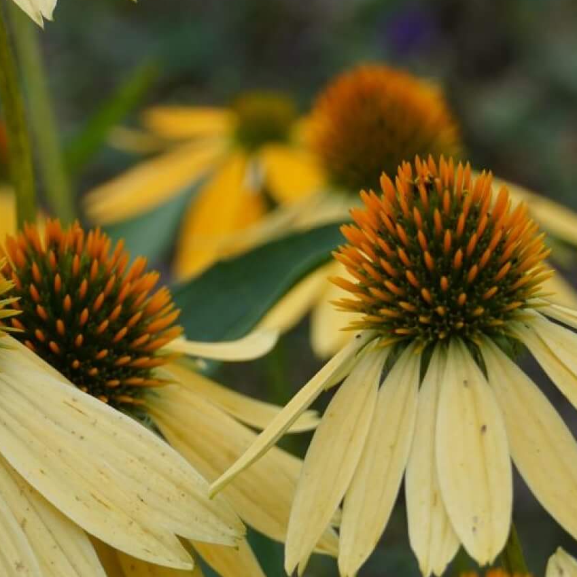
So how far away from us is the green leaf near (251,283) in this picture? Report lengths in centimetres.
Approximately 38.4 centimetres.
